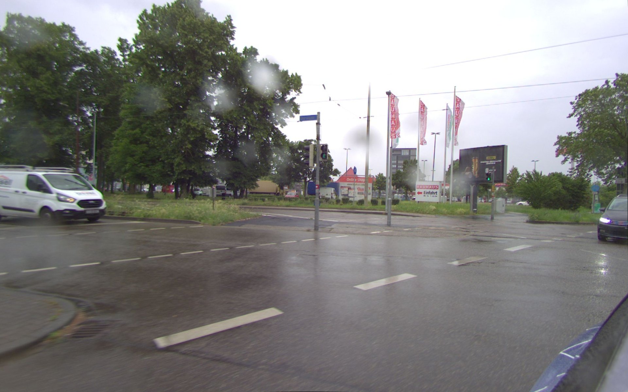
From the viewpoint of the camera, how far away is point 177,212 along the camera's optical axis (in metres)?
13.6

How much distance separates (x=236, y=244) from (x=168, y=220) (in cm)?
617

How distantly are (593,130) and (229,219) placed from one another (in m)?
33.5

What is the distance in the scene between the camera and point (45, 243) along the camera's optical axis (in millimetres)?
8394

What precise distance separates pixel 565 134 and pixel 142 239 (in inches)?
1505

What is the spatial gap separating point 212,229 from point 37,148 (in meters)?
48.0

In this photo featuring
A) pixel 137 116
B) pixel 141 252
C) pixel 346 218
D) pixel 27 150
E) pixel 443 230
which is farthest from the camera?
pixel 27 150

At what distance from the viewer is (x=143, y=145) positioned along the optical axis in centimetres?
3533

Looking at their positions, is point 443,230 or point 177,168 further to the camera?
point 177,168

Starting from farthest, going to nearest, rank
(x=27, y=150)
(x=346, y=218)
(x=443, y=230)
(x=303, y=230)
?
(x=27, y=150) → (x=346, y=218) → (x=443, y=230) → (x=303, y=230)

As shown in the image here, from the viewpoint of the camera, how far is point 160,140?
35363 mm

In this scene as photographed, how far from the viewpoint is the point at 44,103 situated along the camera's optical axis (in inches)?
1722

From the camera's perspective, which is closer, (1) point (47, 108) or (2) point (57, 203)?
(2) point (57, 203)

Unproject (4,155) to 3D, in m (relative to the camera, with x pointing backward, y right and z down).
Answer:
(-46.87, -44.09, -5.03)

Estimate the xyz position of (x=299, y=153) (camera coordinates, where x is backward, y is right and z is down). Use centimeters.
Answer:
(-4446, -143, -518)

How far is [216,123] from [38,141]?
23459 mm

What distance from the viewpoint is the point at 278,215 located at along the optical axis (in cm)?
1920

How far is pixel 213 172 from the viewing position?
138ft

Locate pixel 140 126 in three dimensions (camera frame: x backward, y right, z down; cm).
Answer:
(-3708, -1934, -720)

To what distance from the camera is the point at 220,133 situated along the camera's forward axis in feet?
136

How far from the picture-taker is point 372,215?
2018 centimetres

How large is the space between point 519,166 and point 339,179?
36.7m

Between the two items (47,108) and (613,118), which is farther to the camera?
(47,108)
